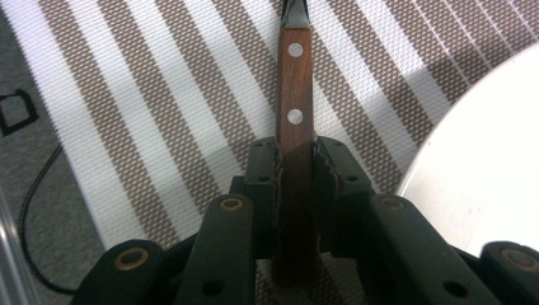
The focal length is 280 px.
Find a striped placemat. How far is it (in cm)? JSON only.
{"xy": [154, 69], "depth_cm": 11.8}
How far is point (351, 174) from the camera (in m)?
0.074
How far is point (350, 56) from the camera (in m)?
0.119
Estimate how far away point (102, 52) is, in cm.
11.9
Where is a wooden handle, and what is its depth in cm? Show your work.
Location: (296, 262)
Edges: (295, 286), (300, 30)
Apparent span = √((300 - 295)² + (286 - 30)²) = 256 px
True span ≈ 8.9 cm
Distance from the camera = focal length · true span / apparent span = 280 · 8.9 / 256 = 9.7 cm
